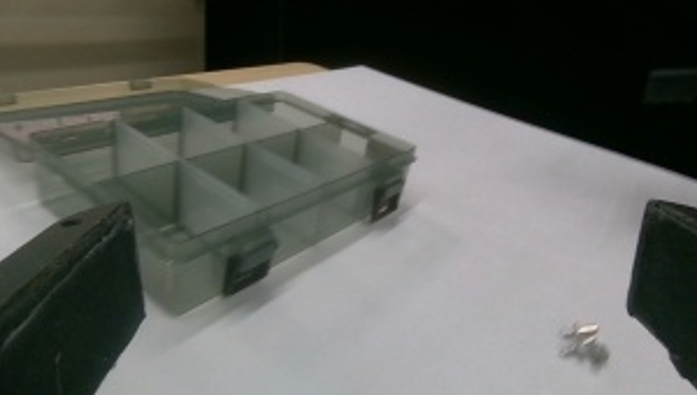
How much distance separates the camera from the spot at (621, 207)? I need it in cm. -> 42.5 centimetres, roughly.
what depth is the spot at (507, 372) at
I need it in cm. -> I'd estimate 22.8 centimetres.
In this picture, how far from the camera is the spot at (108, 124)? I need it in cm. -> Looks like 28.6 centimetres.
